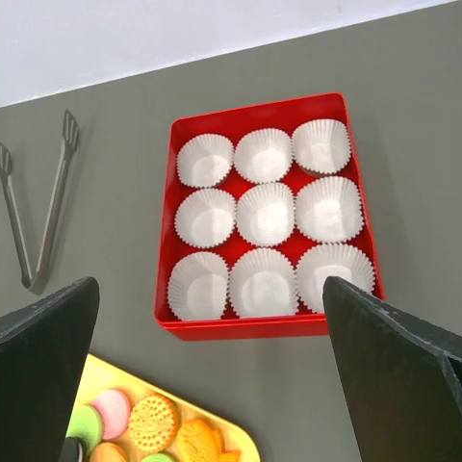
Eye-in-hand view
Measured from the gripper's fingertips, which is closer: the orange cookie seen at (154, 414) or the red box seen at (287, 115)?
=> the orange cookie
Is the tray seen at (100, 375) farther right than the robot hand? (Y/N)
=> N
Picture-wise, does getting the red box seen at (287, 115) to the tray seen at (100, 375) require moving it down or up?
=> down
